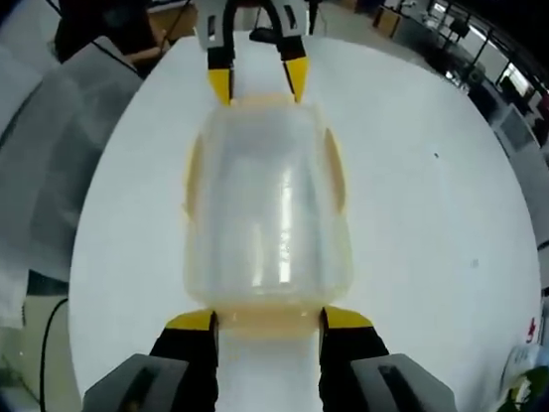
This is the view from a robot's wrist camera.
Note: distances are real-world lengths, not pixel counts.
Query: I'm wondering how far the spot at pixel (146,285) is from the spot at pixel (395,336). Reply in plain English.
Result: Between the spot at pixel (395,336) and the spot at pixel (146,285), the distance is 281 mm.
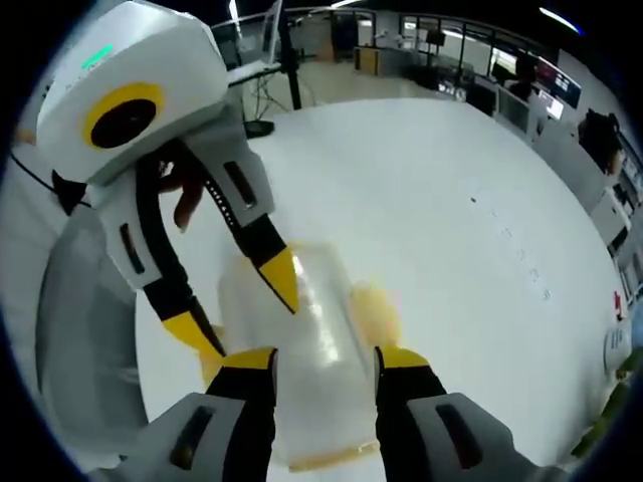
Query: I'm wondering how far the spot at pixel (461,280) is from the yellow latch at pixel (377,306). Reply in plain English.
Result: Between the yellow latch at pixel (377,306) and the spot at pixel (461,280), the distance is 116 mm.
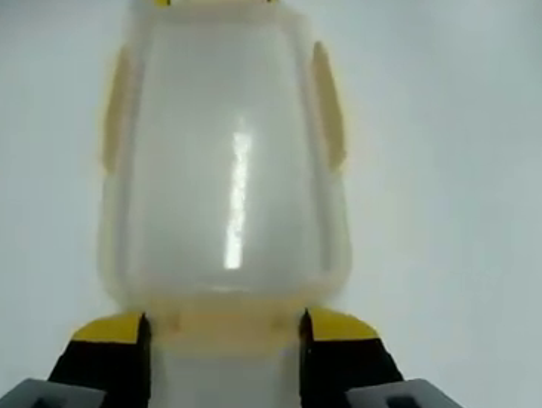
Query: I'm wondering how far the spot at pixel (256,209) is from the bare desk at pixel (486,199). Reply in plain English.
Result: Between the bare desk at pixel (486,199) and the spot at pixel (256,209), the distance is 148 mm.
